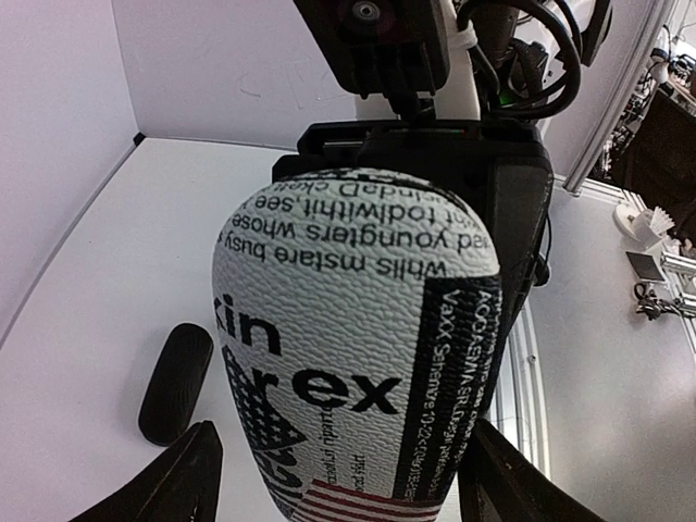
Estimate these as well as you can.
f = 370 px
What's the spatial distance between the spot at (392, 392) and the spot at (593, 235) in mm?
Somewhere around 821 mm.
From this vantage point, how far off is the spot at (251, 201) in mm?
67 mm or so.
Could you work out the distance between the spot at (57, 116) and the spot at (589, 363) in mm?
My estimate is 998 mm.
Could you estimate how far the spot at (359, 507) is from the camera in mm?
It's about 82 mm away.
what is distance of the spot at (589, 363) to the camera
Report lengths in mm.
The camera is 476 mm from the spot at (589, 363).
What's the range from the camera to the spot at (593, 235) in mm?
It's about 674 mm away.
Compared with the spot at (392, 392), is the spot at (57, 116) farther from the camera?
yes
